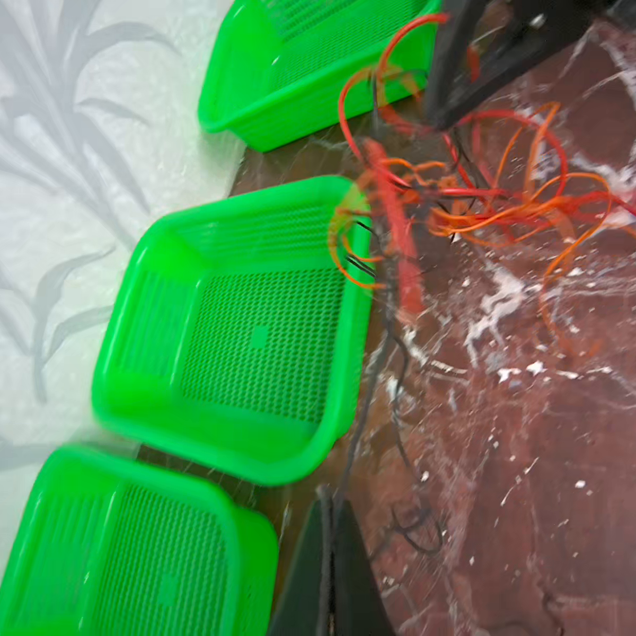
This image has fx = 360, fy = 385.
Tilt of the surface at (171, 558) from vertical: 90 deg
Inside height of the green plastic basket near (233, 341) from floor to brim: 0.093m
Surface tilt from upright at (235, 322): 89 deg
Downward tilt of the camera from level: 51 deg
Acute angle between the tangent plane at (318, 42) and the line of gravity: 86 deg
